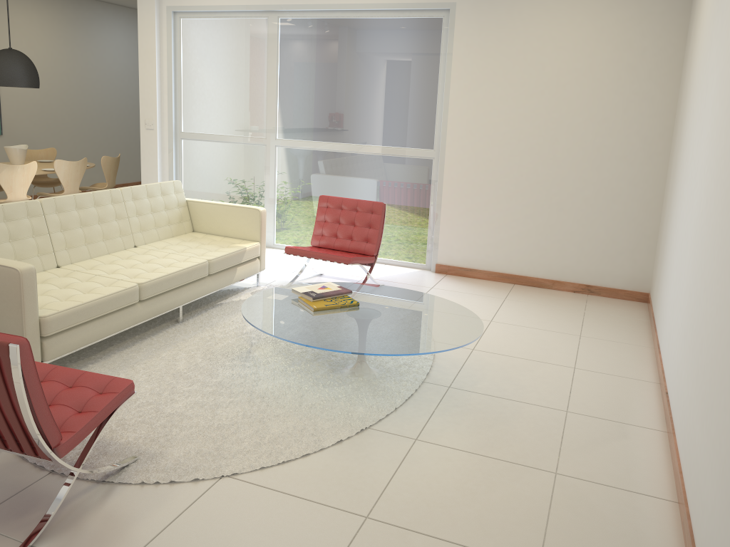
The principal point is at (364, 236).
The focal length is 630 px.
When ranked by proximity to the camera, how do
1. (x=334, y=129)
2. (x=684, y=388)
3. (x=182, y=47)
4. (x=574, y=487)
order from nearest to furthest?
(x=574, y=487) → (x=684, y=388) → (x=334, y=129) → (x=182, y=47)

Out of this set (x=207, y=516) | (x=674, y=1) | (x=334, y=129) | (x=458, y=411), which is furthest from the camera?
(x=334, y=129)

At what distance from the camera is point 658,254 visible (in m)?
5.55

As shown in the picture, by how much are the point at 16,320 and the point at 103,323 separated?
586mm

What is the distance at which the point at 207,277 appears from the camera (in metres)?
4.98

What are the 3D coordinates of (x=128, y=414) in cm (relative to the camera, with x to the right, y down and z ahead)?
(-125, 95, 335)

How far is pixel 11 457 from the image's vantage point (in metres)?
2.92

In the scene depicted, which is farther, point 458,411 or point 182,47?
point 182,47

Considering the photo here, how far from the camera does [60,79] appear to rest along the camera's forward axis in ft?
32.6

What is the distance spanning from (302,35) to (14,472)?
206 inches

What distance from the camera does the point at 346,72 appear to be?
6.70 meters

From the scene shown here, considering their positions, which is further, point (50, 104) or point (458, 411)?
point (50, 104)

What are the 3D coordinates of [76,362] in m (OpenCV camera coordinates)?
(-1.81, 0.80, 3.96)

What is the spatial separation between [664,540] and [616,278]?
371 centimetres

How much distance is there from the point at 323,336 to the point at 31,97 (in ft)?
26.5

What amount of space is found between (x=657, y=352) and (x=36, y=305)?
4.04 metres

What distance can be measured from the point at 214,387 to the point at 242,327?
40.9 inches

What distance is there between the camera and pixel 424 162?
21.5 feet

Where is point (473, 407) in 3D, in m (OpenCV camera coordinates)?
(0.63, 0.99, 3.65)

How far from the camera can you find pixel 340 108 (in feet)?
22.3

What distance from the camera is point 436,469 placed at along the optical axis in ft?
9.84

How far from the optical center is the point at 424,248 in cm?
672
